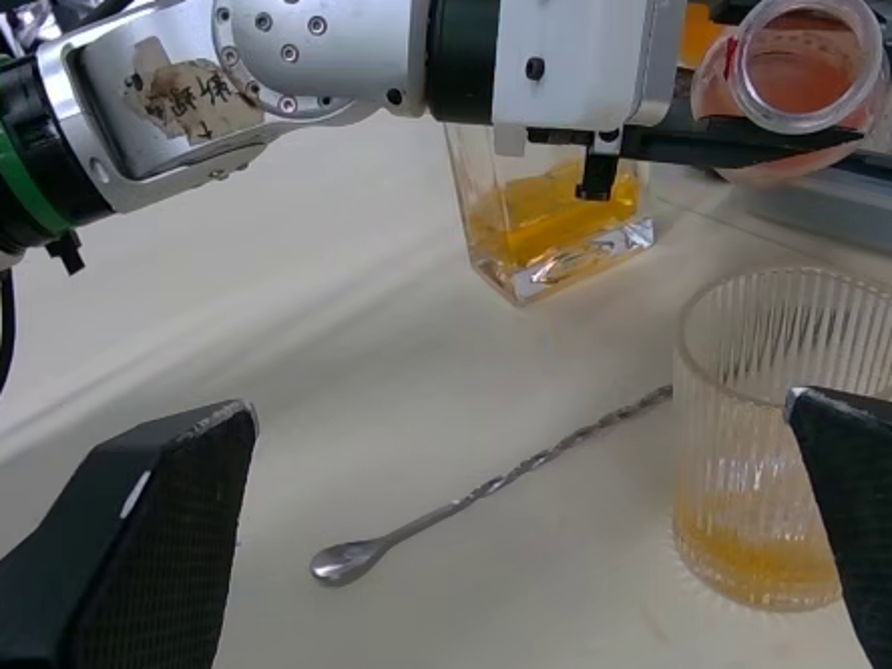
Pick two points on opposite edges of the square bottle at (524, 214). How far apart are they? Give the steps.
Real size ≈ 9.6 cm
Opposite edges: (460, 219), (644, 206)
Size in the image = √((644 - 460)² + (219 - 206)²) = 184 px
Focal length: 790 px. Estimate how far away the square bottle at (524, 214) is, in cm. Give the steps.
Distance from the camera = focal length · real size / size in the image = 790 · 9.6 / 184 = 41.2 cm
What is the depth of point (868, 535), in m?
0.085
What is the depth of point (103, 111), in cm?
25.2
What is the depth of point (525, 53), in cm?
21.7
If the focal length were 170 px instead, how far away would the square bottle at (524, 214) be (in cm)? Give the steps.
Distance from the camera = focal length · real size / size in the image = 170 · 9.6 / 184 = 8.9 cm
